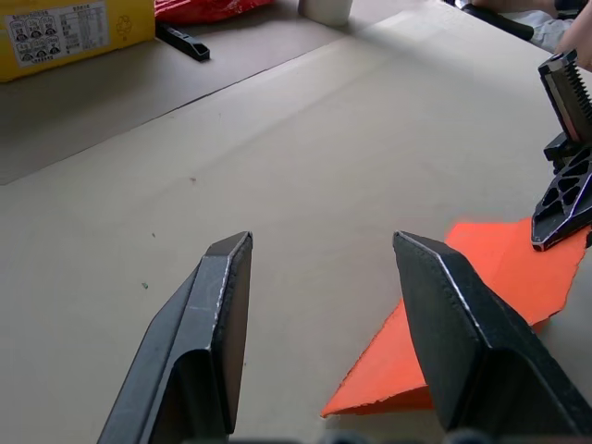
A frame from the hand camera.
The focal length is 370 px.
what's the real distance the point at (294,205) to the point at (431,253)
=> 15.9 cm
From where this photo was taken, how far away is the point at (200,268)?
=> 7.3 cm
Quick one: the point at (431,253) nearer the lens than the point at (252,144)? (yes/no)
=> yes
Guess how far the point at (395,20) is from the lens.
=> 51.8 cm
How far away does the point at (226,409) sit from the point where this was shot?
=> 6.4 cm
